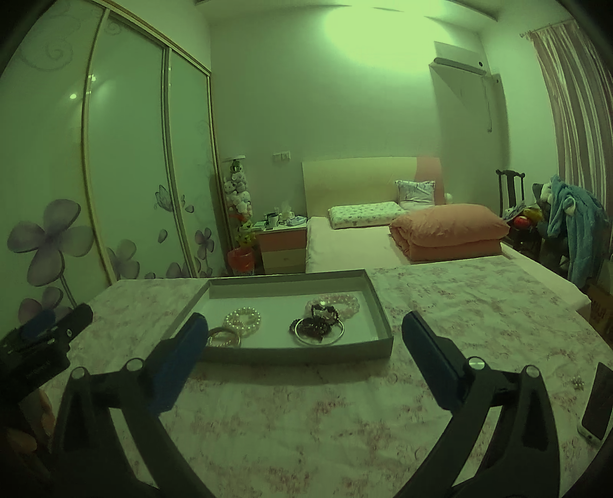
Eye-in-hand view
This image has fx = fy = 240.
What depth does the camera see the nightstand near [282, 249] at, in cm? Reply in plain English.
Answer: 218 cm.
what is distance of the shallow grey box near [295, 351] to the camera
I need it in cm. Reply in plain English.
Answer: Estimated at 27 cm.
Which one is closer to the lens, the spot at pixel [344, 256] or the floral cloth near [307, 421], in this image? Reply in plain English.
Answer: Should be the floral cloth near [307, 421].
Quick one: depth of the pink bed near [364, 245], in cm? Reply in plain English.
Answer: Somewhere near 152 cm.
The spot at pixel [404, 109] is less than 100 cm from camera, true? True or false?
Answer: False.
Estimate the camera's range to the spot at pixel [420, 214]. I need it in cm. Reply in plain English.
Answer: About 130 cm.
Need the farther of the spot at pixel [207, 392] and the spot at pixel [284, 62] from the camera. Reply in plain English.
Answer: That would be the spot at pixel [284, 62].
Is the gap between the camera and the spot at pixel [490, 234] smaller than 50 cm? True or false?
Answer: False.
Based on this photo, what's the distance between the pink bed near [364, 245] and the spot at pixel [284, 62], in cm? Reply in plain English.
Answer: Around 207 cm, point to point.
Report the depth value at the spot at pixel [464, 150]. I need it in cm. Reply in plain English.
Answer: The spot at pixel [464, 150] sits about 208 cm away.
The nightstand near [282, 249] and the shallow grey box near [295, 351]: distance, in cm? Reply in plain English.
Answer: Estimated: 193 cm.
